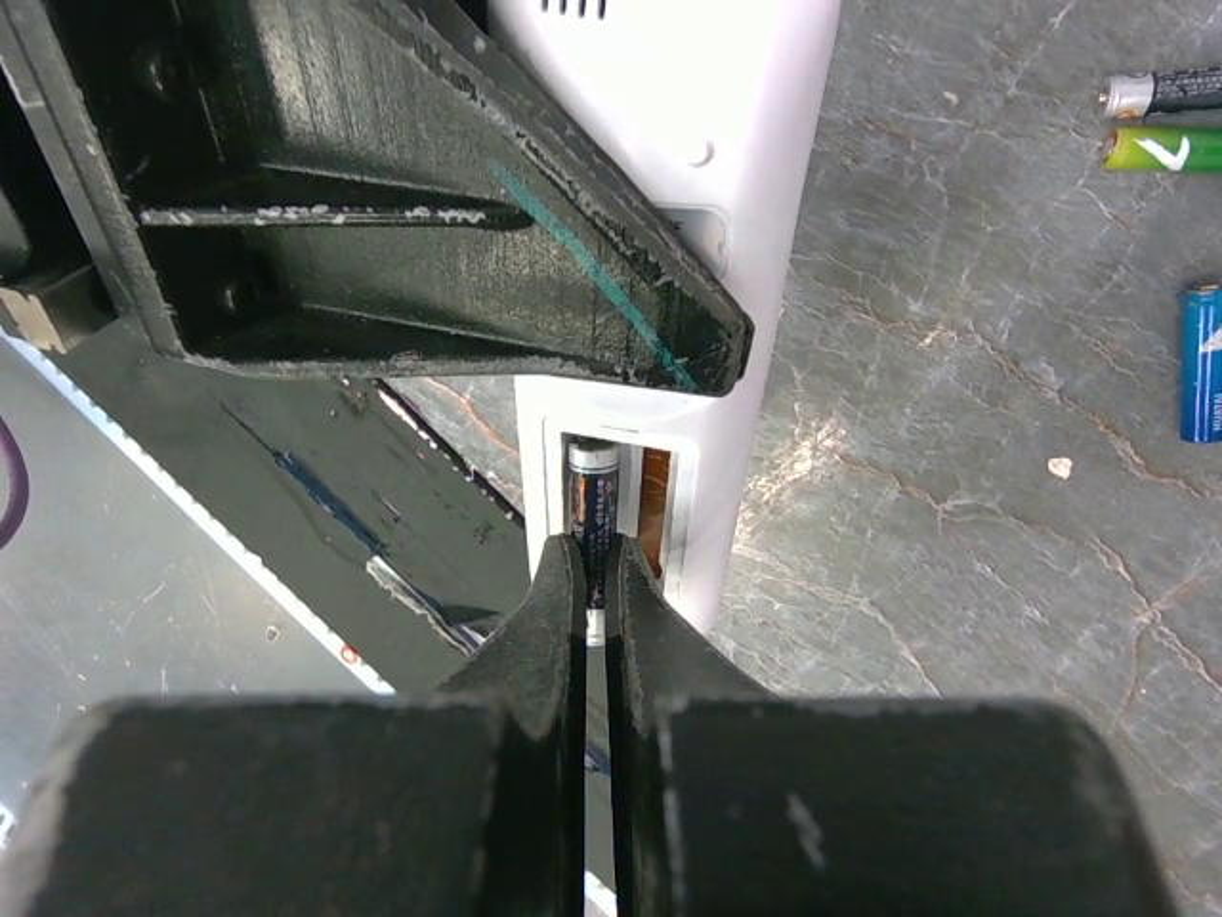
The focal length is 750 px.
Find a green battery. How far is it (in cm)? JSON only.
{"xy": [1135, 148], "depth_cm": 18.4}
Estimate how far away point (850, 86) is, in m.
0.208
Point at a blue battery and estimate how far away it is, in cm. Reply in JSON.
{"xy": [1203, 300], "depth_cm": 19.2}
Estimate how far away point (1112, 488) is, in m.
0.222
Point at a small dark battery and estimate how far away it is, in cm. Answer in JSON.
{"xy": [592, 501], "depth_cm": 13.9}
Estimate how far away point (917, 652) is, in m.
0.260
